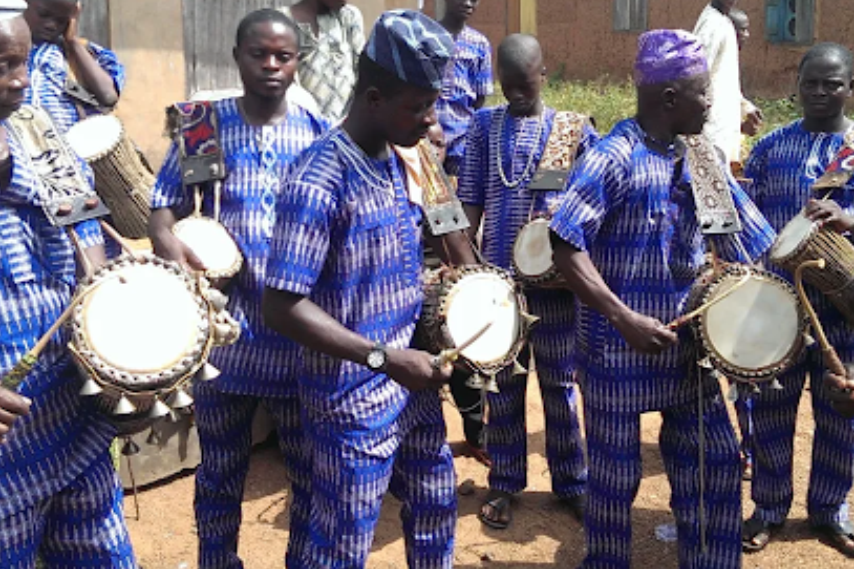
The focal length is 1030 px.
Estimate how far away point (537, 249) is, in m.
4.63
